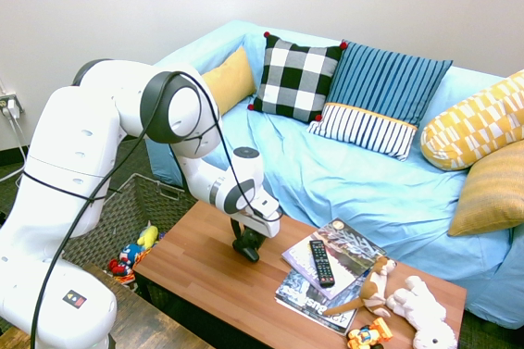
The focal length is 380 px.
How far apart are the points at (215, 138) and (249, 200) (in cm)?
26.6
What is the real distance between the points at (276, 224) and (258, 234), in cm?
8.5
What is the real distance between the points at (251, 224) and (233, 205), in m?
0.201
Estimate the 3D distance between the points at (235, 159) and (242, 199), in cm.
10.4
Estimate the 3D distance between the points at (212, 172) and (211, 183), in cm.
3.4
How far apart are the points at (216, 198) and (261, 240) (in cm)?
26.4
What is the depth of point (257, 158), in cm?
95.6
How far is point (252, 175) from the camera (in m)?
0.957
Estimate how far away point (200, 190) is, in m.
0.952
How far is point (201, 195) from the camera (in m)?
0.959
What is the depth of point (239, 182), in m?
0.922
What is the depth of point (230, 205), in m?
0.921
